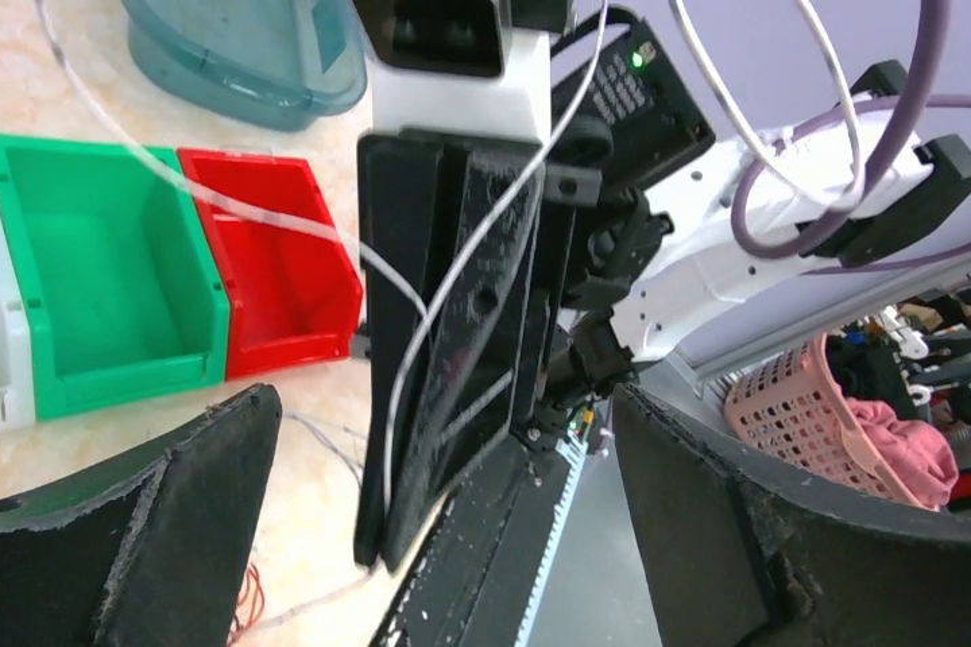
Comparing the pink basket with the green plastic bin, the nearer to the camera is the green plastic bin.
In real life, the green plastic bin is about 7.1in long.
Width-wise, the green plastic bin comes in at 4.7in.
